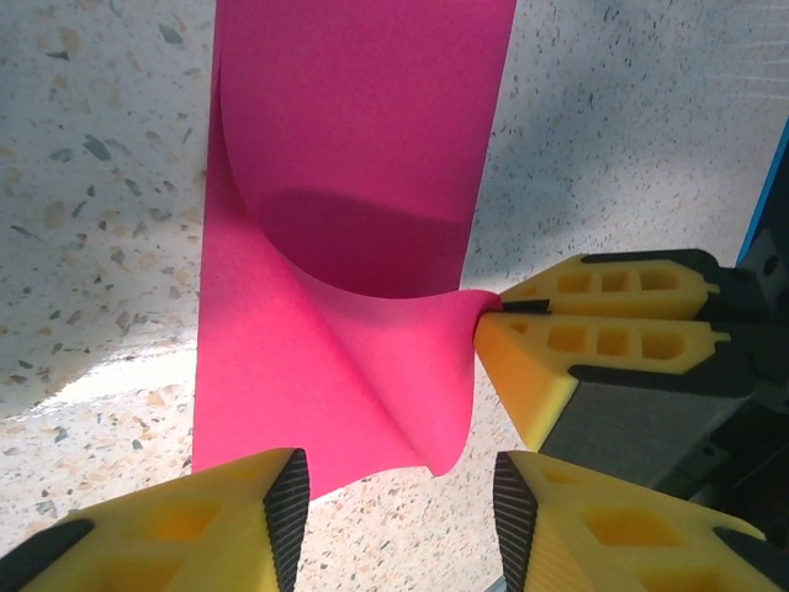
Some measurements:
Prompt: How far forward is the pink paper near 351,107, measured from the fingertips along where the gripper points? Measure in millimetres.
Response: Something like 67 mm.

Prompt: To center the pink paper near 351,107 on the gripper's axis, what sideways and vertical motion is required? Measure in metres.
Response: Go 0.014 m left and 0.059 m up.

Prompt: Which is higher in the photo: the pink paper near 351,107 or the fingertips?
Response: The pink paper near 351,107 is higher in the photo.

